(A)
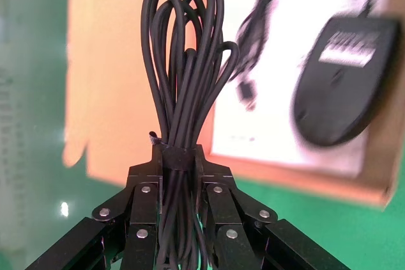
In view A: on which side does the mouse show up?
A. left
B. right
B
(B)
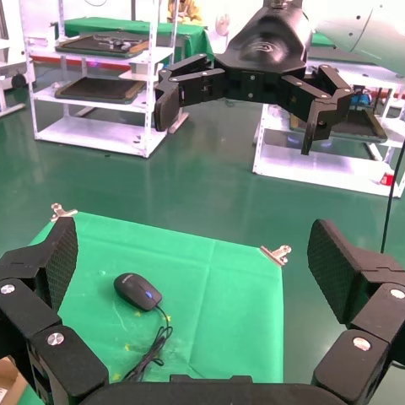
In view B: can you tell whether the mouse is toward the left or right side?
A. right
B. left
B
